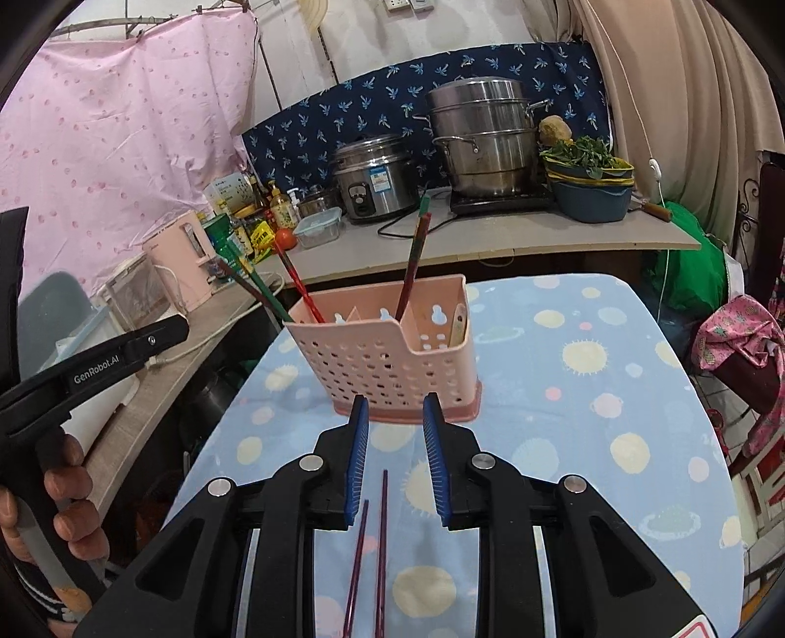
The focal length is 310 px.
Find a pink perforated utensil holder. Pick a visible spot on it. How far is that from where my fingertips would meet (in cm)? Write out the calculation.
Where the fingertips would meet: pixel (397, 413), depth: about 12.9 cm
Pink perforated utensil holder: pixel (391, 362), depth: about 28.5 cm
Ahead = object depth - fingertip depth = 28.5 - 12.9 = 15.6 cm
Right of the fingertips: about -0.4 cm
Down from the fingertips: about -0.6 cm
Distance = sqrt(ahead^2 + right^2 + down^2) = sqrt(15.6^2 + (-0.4)^2 + (-0.6)^2) = 15.6 cm
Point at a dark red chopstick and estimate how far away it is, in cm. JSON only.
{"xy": [363, 519], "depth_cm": 25.3}
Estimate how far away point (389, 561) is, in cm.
21.2
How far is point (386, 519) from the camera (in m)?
0.25
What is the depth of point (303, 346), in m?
0.32
